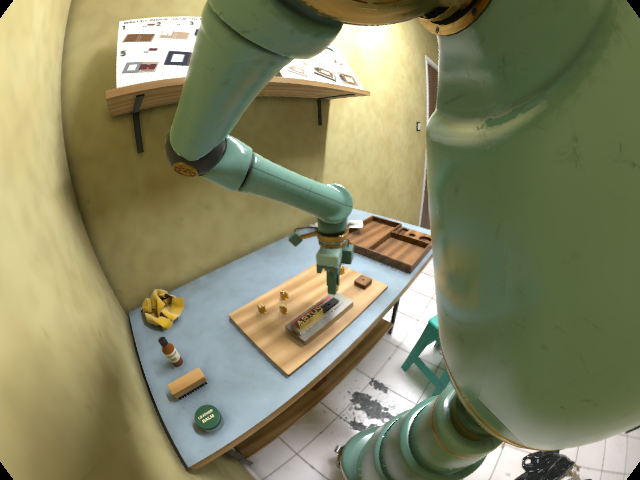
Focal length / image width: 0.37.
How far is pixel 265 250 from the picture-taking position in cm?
93.5

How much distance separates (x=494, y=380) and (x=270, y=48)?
243 mm

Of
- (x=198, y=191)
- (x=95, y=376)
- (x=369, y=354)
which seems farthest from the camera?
(x=369, y=354)

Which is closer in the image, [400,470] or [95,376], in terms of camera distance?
[95,376]

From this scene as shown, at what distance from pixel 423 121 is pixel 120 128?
2.221 metres

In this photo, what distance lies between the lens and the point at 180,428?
29.8 cm

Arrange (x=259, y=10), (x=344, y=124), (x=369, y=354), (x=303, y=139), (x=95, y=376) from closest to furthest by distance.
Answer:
(x=259, y=10)
(x=95, y=376)
(x=303, y=139)
(x=344, y=124)
(x=369, y=354)

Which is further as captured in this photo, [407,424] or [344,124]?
[344,124]

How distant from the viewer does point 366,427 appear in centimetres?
89.8

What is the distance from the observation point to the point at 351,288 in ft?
2.239

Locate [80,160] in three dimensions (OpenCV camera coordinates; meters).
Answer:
(-0.656, -0.218, 0.373)

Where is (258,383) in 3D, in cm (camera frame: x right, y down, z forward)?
(-13.0, 30.3, 42.0)

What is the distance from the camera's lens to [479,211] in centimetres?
9.2

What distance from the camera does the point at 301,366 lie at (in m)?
0.458

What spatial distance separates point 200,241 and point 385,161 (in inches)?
50.24

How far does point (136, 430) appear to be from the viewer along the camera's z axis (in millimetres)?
196

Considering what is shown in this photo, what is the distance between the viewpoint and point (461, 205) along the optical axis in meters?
0.108

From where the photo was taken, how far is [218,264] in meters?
0.830

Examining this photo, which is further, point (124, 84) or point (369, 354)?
point (369, 354)

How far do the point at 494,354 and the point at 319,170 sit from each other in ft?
3.494

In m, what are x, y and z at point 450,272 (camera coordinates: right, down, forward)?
(0.087, 0.022, 0.140)

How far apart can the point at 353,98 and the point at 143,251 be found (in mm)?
1195

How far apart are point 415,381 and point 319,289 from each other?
966mm
